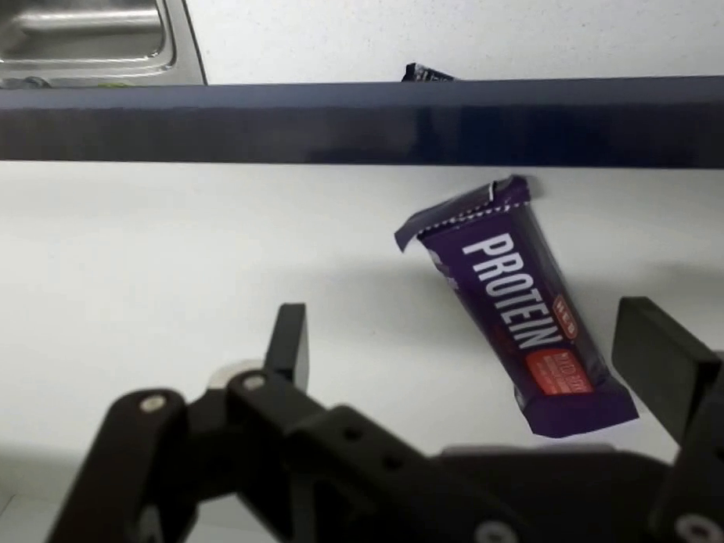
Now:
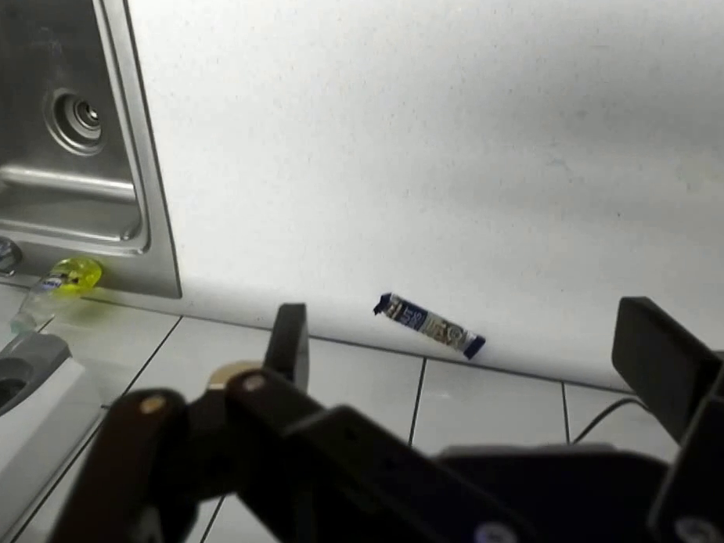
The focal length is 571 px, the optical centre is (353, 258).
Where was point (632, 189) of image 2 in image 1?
out of view
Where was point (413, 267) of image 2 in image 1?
[435, 29]
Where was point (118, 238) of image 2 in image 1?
[144, 57]
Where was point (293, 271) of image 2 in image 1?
[318, 58]
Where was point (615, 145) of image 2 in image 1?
out of view
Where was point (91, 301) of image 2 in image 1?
hidden
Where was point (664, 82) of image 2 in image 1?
out of view
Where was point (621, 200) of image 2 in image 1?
out of view
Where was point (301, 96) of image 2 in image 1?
out of view
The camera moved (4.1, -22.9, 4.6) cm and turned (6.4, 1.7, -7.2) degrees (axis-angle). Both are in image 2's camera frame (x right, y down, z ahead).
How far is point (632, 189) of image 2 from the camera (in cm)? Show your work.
Match in image 1: out of view, so can't triangulate
Estimated depth ~ 66.3 cm
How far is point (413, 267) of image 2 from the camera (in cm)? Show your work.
Match in image 1: (435, 29)
Lens distortion: small
Corrected for the turn = (435, 29) rotated by (-6.4, -1.7, 7.2) degrees = (438, 111)
Shift in y = 111 - 267 = -156 px
Pixels from centre = 111 - 258 = -147 px
Depth = (focal length * move down - pixels from centre * move ahead) / shift = (571 * (-22.9) - (-147) * 4.6) / (-156) = (-13075.9 - (-676.2)) / (-156) = -12399.7 / (-156) = 79.5 cm
